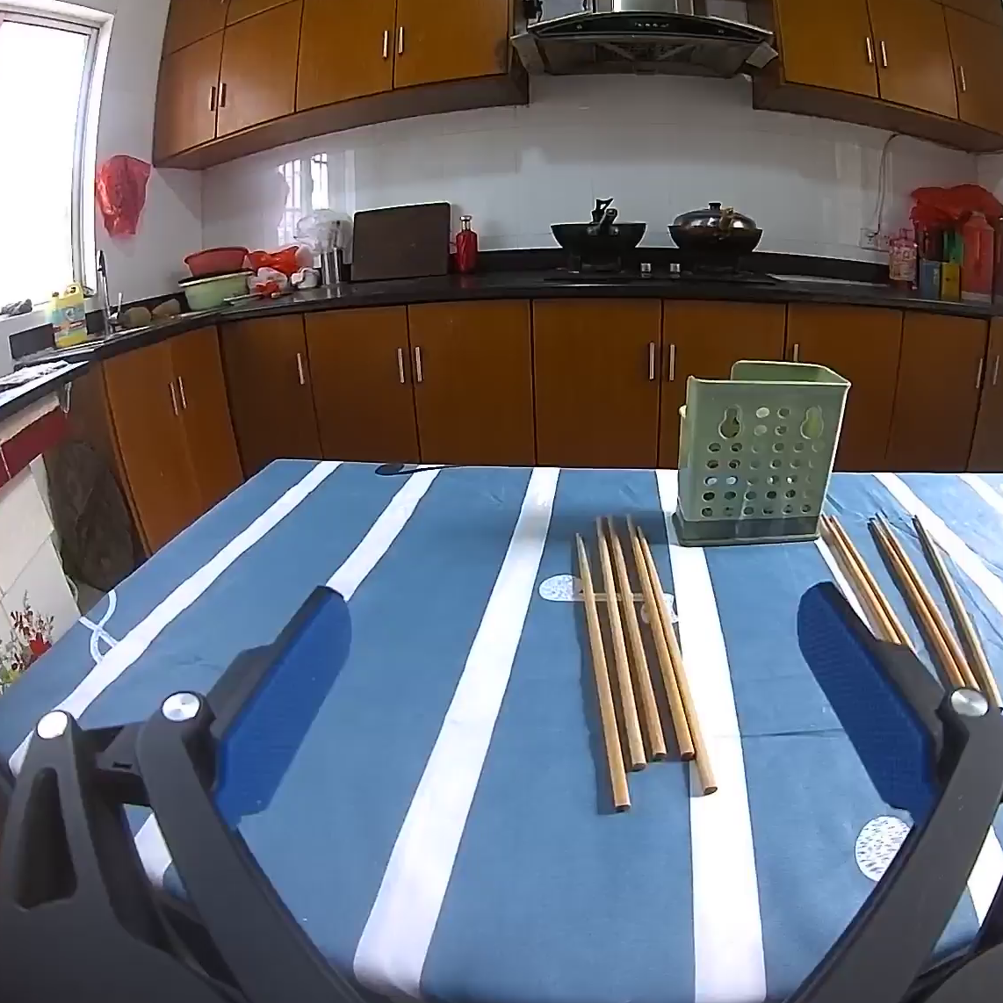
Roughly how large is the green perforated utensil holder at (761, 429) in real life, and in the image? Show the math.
Real size: about 15.2 cm
Edge pixels: (755, 542), (768, 362)
Size in pixels = sqrt((768 - 755)^2 + (542 - 362)^2) = 180 px
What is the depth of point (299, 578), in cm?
37.2
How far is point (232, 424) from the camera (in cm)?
167.6
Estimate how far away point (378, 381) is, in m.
1.592
